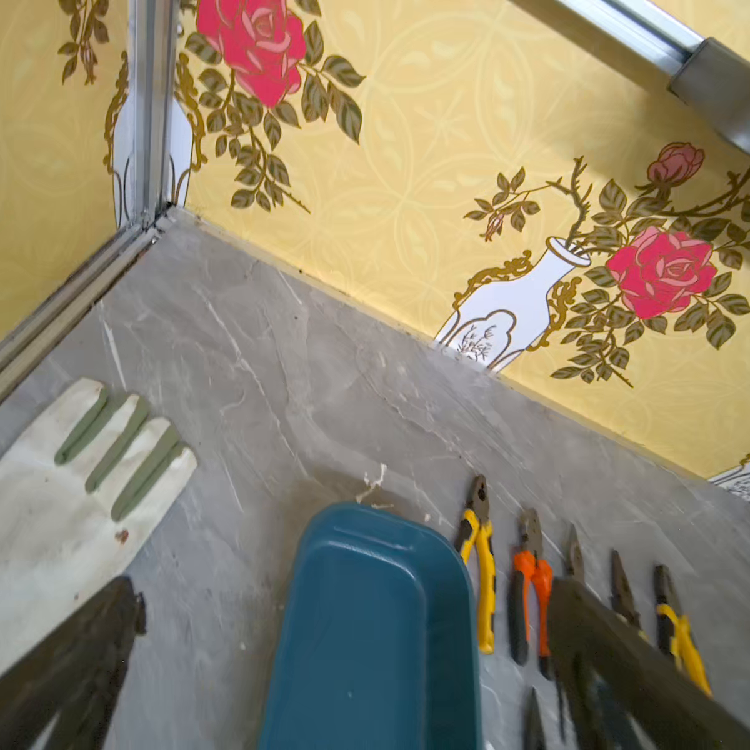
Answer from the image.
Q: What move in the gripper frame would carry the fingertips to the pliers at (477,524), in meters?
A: 0.158 right, 0.277 down, 0.281 forward
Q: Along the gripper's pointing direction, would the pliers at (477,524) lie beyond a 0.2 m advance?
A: yes
